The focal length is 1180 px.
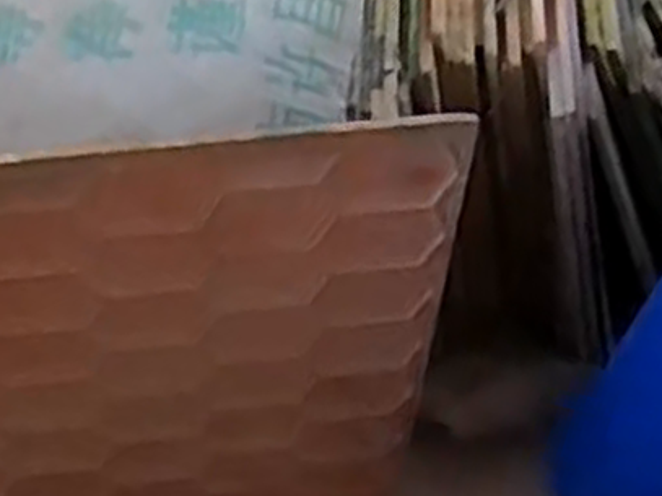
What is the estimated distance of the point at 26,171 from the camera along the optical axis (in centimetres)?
58.8

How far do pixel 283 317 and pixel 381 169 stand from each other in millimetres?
118

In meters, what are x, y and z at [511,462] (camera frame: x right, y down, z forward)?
(0.133, 0.162, 0.905)

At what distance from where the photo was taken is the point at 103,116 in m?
0.609

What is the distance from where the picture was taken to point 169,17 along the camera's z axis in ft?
2.036

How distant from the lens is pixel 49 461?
0.749 meters

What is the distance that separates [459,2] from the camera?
0.794 m

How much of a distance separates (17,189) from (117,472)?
9.92 inches

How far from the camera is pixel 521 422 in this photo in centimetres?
90.6

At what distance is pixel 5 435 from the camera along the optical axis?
2.376ft

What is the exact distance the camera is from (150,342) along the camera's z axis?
0.695 m

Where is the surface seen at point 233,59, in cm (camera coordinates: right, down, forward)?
(-5.3, -9.9, 63.0)

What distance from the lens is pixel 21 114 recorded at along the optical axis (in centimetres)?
60.0

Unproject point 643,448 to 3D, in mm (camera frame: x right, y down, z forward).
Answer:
(172, 113, 688)

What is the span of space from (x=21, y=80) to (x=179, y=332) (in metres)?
0.181

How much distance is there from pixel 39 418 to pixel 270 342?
15.4 cm

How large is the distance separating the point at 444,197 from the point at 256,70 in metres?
0.125

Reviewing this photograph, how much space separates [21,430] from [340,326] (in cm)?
21.2
